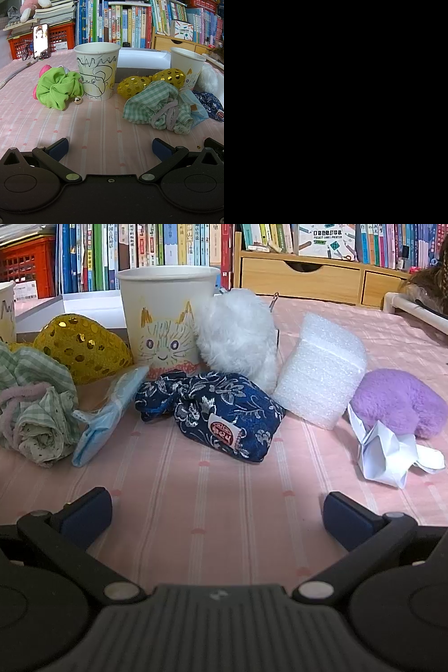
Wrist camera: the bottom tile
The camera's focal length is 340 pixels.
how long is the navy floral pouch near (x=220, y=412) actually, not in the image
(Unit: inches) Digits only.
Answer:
3
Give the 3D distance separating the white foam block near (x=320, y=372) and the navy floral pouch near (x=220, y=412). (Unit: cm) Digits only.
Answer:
7
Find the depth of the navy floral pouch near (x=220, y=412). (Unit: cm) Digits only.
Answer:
18
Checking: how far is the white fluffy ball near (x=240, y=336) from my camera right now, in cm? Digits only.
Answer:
20
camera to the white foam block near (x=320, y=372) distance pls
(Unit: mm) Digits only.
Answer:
198
